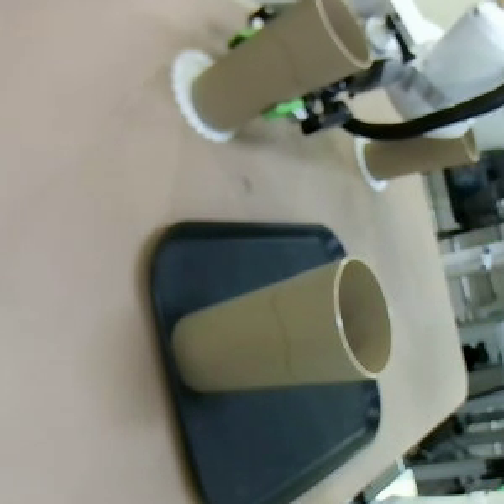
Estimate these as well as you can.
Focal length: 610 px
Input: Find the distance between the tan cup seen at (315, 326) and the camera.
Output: 39.2 centimetres.
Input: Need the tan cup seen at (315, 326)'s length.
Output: 16.7 centimetres.
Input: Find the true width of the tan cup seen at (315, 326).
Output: 7.0 centimetres.
